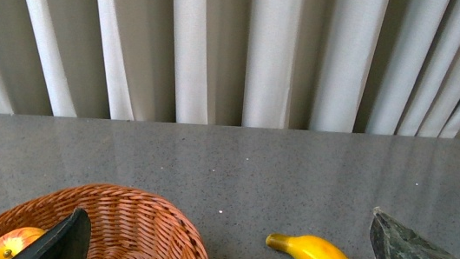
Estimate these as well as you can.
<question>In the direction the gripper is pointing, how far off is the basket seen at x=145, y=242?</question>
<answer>20.3 cm</answer>
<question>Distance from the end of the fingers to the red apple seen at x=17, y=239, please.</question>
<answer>28.0 cm</answer>
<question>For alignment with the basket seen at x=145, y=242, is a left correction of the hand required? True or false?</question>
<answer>true</answer>
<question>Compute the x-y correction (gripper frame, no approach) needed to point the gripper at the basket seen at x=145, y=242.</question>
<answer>6.5 cm to the left and 21.3 cm down</answer>
